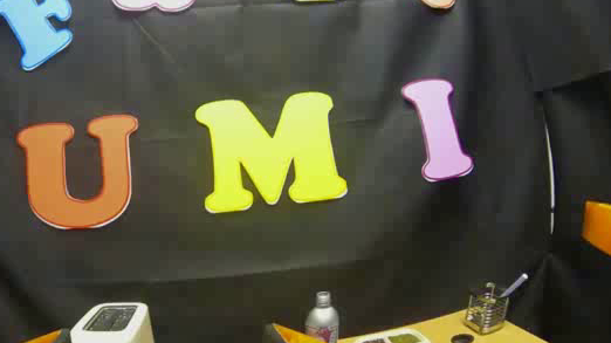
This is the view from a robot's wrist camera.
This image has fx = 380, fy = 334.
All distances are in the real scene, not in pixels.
line length point (237, 261) to point (282, 128):
0.380 m
sensor-to-point (282, 128) distance:
0.919 m
point (237, 261) depth from viewpoint:
0.843 m
estimated depth of point (306, 89):
0.948 m
point (45, 23) depth:
0.818 m
point (426, 223) z-depth:
0.917 m
sensor-to-point (414, 46) distance:
1.004 m
camera-to-point (420, 34) distance:
1.013 m
